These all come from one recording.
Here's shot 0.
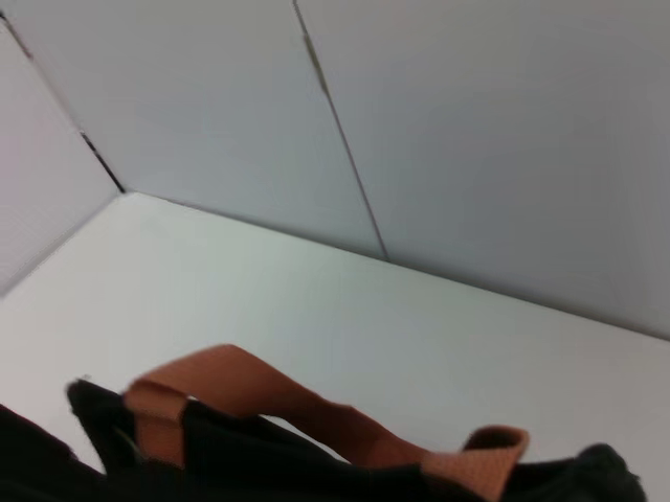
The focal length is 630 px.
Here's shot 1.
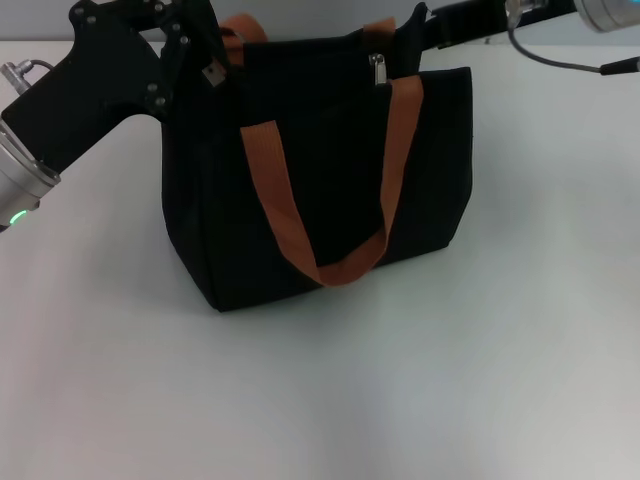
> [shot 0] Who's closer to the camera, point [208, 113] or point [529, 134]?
point [529, 134]
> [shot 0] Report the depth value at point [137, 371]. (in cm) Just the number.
56.1
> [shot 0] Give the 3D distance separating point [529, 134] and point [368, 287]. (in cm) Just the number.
21.2
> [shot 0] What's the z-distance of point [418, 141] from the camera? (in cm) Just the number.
44.1
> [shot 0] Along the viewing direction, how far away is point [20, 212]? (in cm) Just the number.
71.6
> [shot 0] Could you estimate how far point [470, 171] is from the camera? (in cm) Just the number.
43.4
